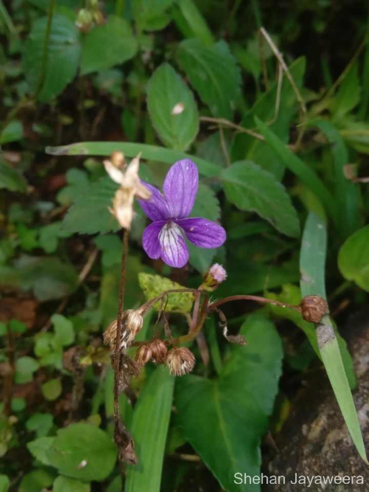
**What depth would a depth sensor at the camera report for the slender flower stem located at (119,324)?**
around 13.9 cm

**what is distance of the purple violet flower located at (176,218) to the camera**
around 15.7 cm

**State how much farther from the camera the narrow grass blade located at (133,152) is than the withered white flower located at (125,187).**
around 6.8 cm

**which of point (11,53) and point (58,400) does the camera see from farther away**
point (11,53)

